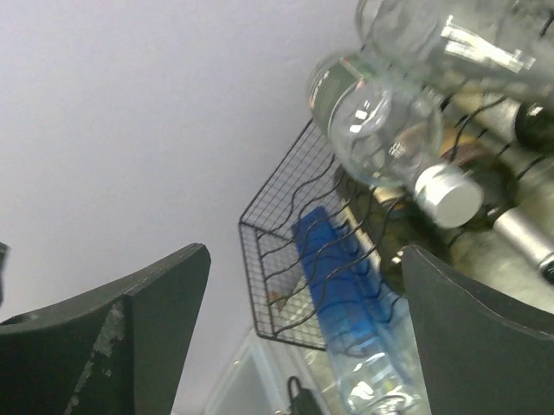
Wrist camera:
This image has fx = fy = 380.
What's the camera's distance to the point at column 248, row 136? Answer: About 55.8 cm.
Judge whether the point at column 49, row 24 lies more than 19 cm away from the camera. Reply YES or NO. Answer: YES
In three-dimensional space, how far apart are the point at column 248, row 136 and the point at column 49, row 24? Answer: About 26.2 cm.
